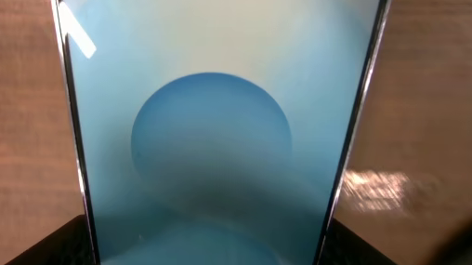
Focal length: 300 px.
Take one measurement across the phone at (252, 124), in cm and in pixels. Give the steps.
Real size ~ 6.6 cm
Endpoints: (72, 124), (354, 124)
Size in the image = 354 - 72 = 282 px
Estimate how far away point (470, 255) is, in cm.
11.6
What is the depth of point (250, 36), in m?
0.06
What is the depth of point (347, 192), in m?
0.11
